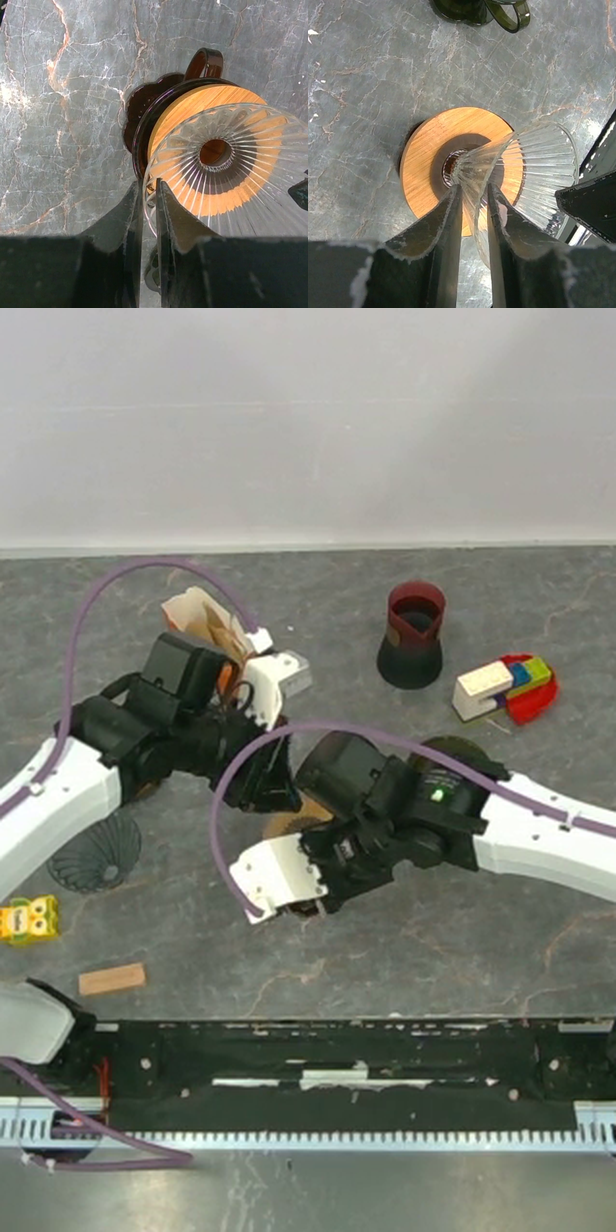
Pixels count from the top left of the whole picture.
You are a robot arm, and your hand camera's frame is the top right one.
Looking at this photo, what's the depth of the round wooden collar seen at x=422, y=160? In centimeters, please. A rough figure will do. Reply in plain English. In camera coordinates, the round wooden collar seen at x=422, y=160 has a depth of 20 centimeters.
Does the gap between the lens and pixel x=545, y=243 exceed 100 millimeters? No
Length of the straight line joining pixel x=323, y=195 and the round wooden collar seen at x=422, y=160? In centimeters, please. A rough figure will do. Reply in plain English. Pixel x=323, y=195 and the round wooden collar seen at x=422, y=160 are 13 centimeters apart.
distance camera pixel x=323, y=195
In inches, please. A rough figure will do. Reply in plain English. The estimated depth of pixel x=323, y=195 from the camera is 11 inches.
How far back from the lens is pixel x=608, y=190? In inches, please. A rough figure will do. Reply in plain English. From where the picture was taken, pixel x=608, y=190 is about 6 inches away.
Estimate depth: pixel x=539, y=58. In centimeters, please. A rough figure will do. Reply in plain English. The camera is separated from pixel x=539, y=58 by 33 centimeters.
